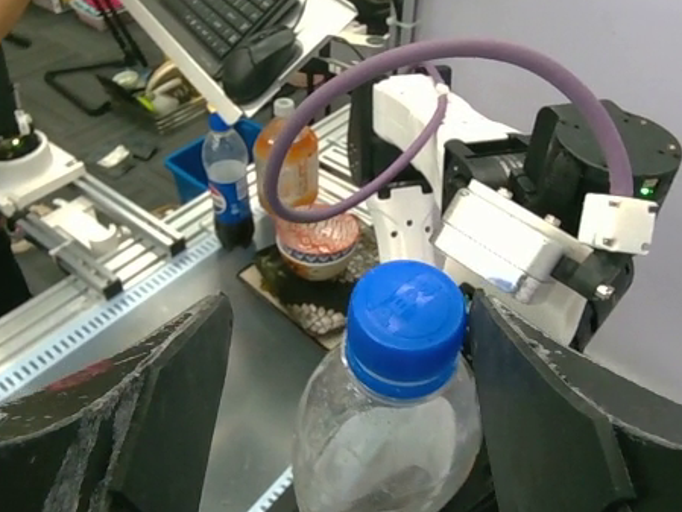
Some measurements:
Q: Note to self: check how much farther the spot at (142, 224) is from the camera than the spot at (107, 486).
A: 89.1 centimetres
Q: What's the z-distance of the spot at (211, 234) from the camera?
A: 98.9 centimetres
Q: Looking from the camera, how much further away is the spot at (248, 242) than the spot at (186, 489)?
A: 84.9 centimetres
